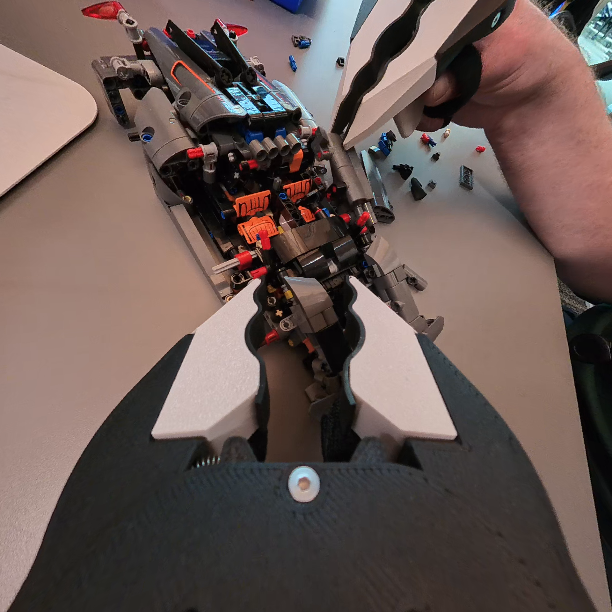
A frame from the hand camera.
The scene depth at the surface at [584, 178] is 9.7 inches.
The camera sees the surface at [98, 204] at a depth of 6.3 inches.
Of the surface at [135, 434] and the surface at [223, 96], the one with the larger depth is the surface at [223, 96].
The surface at [444, 109] lies at roughly 7.8 inches from the camera.
